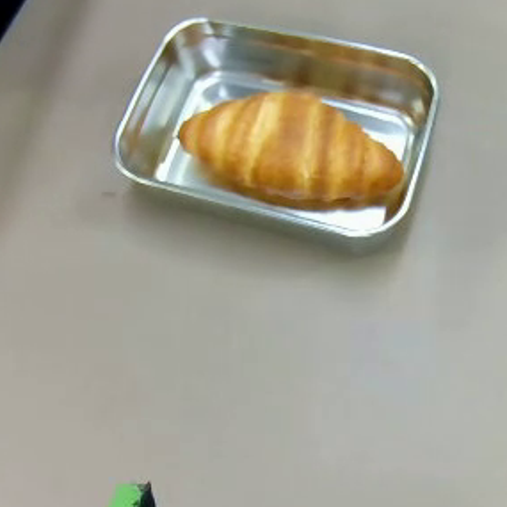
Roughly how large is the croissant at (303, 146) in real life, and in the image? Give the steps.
True size: about 13.6 cm
Edge pixels: (180, 142), (388, 150)
Size in pixels = sqrt((388 - 180)^2 + (150 - 142)^2) = 208 px
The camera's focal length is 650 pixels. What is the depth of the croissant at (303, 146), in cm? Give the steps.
Distance from the camera = focal length * true size / size in pixels = 650 * 13.6 / 208 = 42.5 cm
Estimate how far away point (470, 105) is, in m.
0.44
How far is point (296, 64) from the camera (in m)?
0.42
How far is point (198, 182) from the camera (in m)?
0.43
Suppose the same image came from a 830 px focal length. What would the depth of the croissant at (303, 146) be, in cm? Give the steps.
Distance from the camera = focal length * true size / size in pixels = 830 * 13.6 / 208 = 54.3 cm
